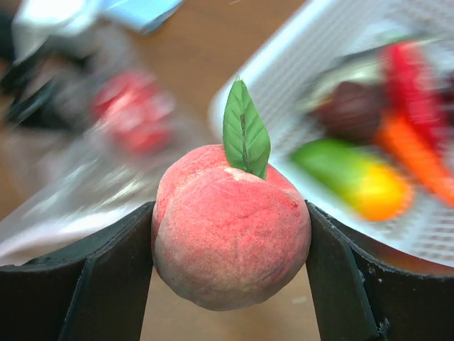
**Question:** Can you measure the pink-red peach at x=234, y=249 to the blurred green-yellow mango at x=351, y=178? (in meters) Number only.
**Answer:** 0.199

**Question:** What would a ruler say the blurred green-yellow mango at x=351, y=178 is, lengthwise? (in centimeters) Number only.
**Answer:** 11.1

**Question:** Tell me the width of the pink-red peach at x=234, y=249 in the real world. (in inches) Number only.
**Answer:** 2.6

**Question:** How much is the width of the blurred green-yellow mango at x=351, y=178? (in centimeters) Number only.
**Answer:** 5.3

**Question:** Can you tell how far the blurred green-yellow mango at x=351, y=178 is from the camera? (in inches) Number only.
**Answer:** 10.3

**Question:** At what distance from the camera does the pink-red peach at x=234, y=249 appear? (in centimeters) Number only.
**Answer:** 10.0

